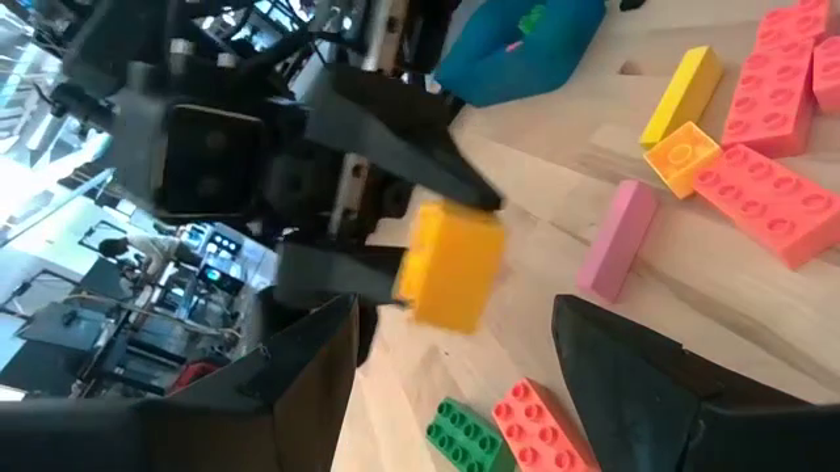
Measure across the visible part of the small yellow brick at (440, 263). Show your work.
Physical size ≈ 2.5 cm
Opposite edges: (406, 253), (493, 279)
Apparent size = √((493 − 406)² + (279 − 253)²) = 91 px
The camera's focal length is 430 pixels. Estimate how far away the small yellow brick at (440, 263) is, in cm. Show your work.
Depth = focal length × physical size ÷ apparent size = 430 × 2.5 ÷ 91 = 11.8 cm
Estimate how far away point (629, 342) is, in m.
0.074
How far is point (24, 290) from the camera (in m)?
3.690
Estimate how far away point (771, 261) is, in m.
0.202
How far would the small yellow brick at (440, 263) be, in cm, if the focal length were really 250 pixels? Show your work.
Depth = focal length × physical size ÷ apparent size = 250 × 2.5 ÷ 91 = 6.9 cm
